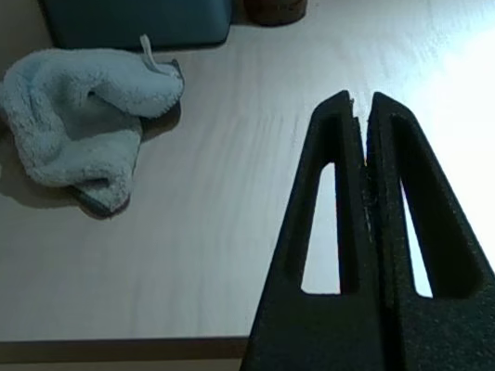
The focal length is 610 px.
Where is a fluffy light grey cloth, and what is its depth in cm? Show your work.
Pixel: (75, 95)
Opposite edges: (39, 182), (108, 49)
Apparent size = √((108 − 39)² + (182 − 49)²) = 150 px
Real size ≈ 10.4 cm
Distance = focal length × real size ÷ apparent size = 610 × 10.4 ÷ 150 = 42.3 cm
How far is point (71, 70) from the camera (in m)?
0.40
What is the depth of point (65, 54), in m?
0.41
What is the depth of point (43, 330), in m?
0.32
